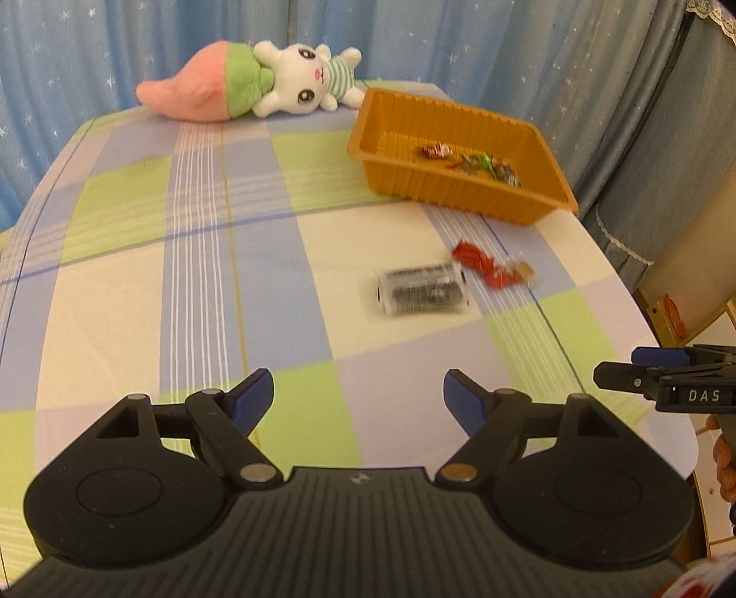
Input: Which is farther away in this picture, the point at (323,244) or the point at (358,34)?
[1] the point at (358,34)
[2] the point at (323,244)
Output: [1] the point at (358,34)
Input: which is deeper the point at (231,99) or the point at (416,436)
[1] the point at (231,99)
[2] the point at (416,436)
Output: [1] the point at (231,99)
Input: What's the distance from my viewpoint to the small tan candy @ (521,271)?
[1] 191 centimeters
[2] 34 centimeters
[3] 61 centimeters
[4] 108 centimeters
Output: [2] 34 centimeters
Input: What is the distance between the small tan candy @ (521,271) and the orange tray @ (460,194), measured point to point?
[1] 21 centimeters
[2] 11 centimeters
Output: [2] 11 centimeters
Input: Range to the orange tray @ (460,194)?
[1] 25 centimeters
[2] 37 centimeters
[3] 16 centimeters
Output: [2] 37 centimeters
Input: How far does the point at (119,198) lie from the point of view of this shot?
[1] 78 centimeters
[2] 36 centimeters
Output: [2] 36 centimeters
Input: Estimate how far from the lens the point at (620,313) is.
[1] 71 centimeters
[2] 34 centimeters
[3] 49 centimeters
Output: [2] 34 centimeters
